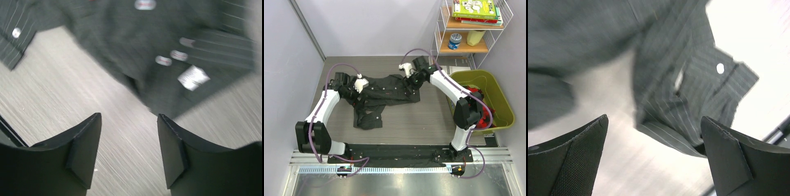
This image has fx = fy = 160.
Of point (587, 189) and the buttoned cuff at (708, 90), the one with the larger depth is the buttoned cuff at (708, 90).
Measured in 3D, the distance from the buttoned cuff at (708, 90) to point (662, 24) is 0.121 metres.
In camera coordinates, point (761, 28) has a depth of 0.238 metres.
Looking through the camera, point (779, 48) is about 0.249 metres away.
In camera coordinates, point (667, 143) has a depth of 0.260 metres.
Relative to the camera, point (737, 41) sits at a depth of 0.241 metres.
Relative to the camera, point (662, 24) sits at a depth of 0.226 metres.
